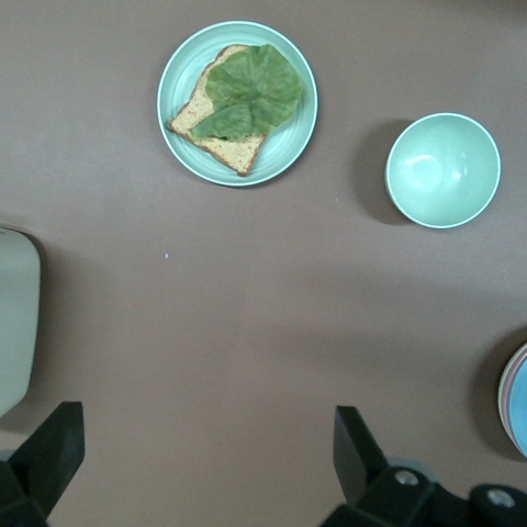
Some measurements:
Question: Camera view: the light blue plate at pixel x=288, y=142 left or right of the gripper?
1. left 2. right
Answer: 2.

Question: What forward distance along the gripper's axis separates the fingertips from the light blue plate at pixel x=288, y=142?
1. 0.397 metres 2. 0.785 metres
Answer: 1.

